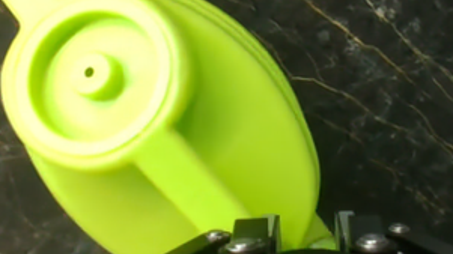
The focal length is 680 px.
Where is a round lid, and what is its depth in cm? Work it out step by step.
Pixel: (94, 75)
Edge pixels: (18, 134), (168, 20)
Size in the image = sqrt((168 - 18)^2 + (134 - 20)^2) = 188 px
True size ≈ 7.9 cm
Depth = focal length * true size / size in the image = 680 * 7.9 / 188 = 28.6 cm
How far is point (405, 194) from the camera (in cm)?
47.9
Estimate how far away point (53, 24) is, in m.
0.302
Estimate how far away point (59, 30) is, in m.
0.303
